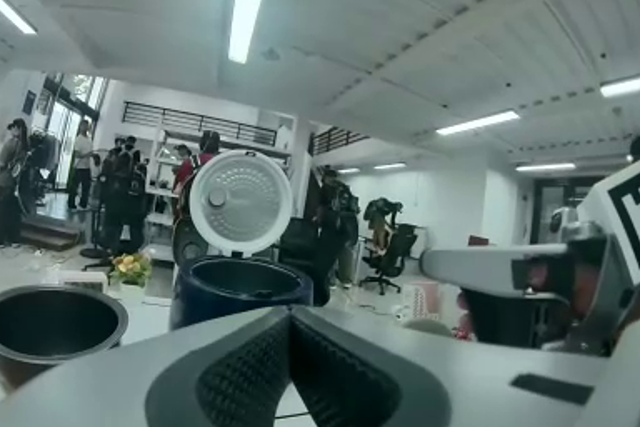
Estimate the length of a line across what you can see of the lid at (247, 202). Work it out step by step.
Real span ≈ 26.6 cm
Endpoints: (190, 202), (290, 202)
Apparent span = 290 - 190 = 100 px
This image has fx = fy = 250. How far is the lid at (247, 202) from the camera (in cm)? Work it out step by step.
Depth = focal length · real span / apparent span = 250 · 26.6 / 100 = 66.5 cm
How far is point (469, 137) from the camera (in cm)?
423.5
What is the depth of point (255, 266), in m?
0.59
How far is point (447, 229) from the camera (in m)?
4.78
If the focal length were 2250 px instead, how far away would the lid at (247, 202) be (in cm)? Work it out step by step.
Depth = focal length · real span / apparent span = 2250 · 26.6 / 100 = 598.5 cm
